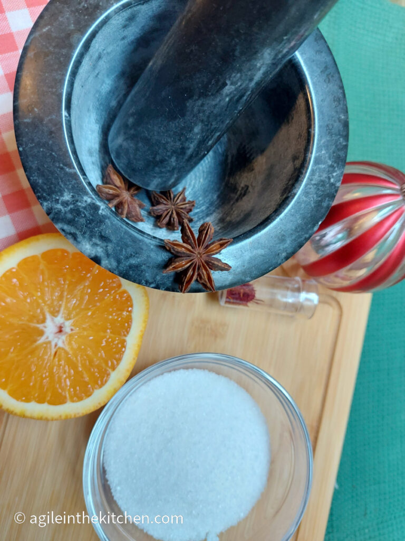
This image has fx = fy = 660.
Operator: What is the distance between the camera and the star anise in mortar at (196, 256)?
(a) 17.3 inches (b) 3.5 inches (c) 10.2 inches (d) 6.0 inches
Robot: c
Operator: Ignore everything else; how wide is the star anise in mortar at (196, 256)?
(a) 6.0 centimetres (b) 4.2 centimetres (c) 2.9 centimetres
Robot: c
